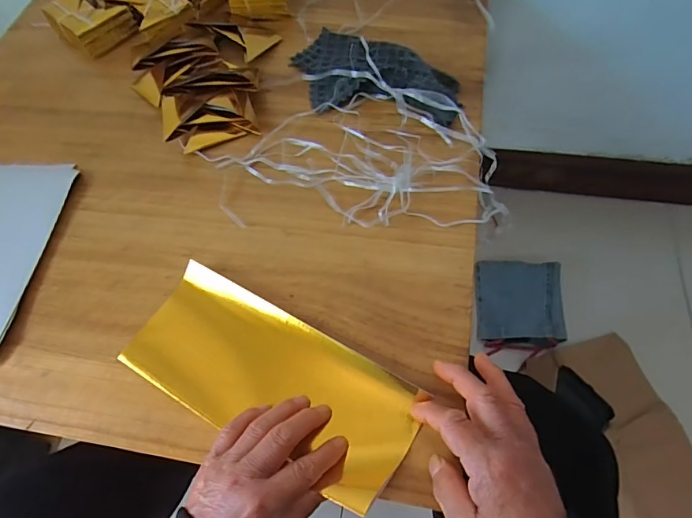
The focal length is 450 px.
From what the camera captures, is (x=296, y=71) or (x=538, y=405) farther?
(x=296, y=71)

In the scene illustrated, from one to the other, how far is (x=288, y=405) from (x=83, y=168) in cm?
36.5

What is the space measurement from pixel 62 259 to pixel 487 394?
414 mm

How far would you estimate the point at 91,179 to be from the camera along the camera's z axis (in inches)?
19.46

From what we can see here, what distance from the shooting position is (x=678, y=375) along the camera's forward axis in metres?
0.790

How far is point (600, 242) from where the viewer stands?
2.956 feet

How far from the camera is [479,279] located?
0.887 meters

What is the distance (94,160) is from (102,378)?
0.260 metres

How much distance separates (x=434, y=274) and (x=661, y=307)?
0.662 meters

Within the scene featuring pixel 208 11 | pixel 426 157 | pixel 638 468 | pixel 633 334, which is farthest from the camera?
pixel 633 334

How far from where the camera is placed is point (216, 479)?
0.309m

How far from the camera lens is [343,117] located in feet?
1.626

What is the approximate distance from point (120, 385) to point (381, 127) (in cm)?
35.8

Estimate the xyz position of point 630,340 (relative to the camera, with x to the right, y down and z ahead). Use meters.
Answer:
(0.542, 0.155, 0.849)

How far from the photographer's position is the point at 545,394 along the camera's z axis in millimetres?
411

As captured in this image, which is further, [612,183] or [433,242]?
[612,183]

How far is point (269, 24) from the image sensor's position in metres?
0.586

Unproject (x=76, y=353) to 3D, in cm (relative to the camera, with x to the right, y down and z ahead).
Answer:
(-24.1, 8.5, 39.9)

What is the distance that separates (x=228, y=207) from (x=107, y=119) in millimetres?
217

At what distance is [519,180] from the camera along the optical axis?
0.970 m

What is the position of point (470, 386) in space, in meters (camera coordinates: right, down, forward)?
(0.090, 0.093, 0.325)

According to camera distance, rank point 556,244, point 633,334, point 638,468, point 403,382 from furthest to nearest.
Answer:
point 556,244 > point 633,334 > point 638,468 > point 403,382

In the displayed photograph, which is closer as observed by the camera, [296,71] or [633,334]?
[296,71]
